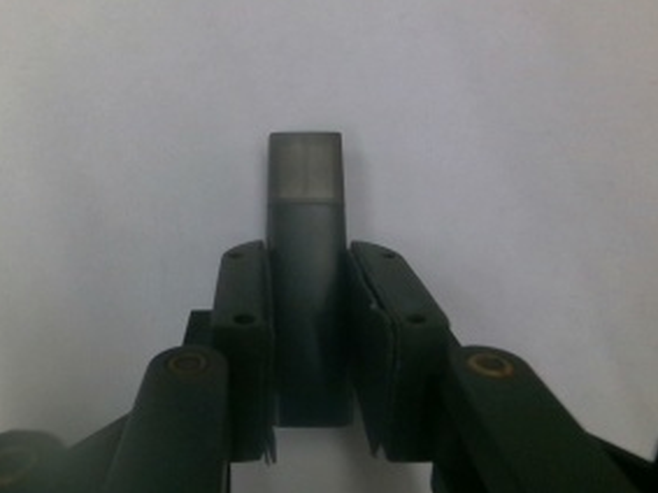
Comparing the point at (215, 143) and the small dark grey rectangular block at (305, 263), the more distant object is the point at (215, 143).
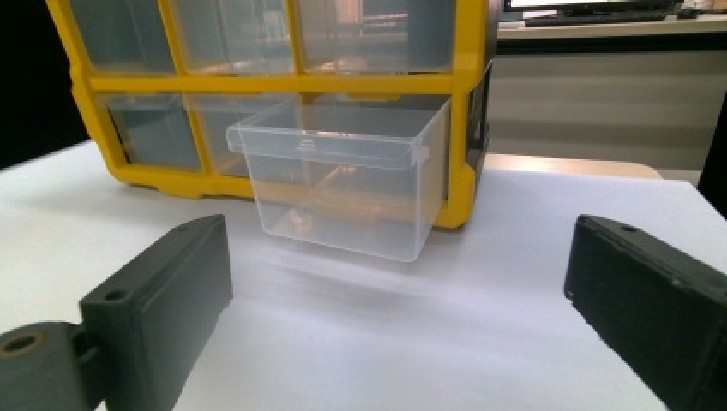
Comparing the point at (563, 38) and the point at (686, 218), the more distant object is the point at (563, 38).
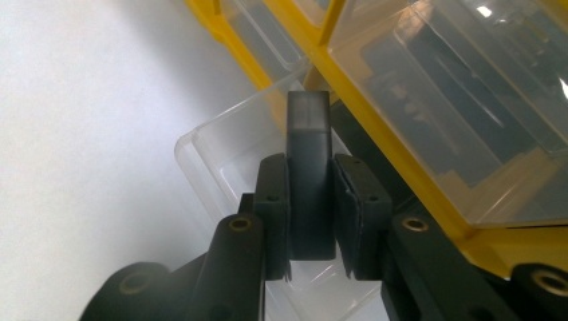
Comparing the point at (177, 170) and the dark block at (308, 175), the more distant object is the point at (177, 170).
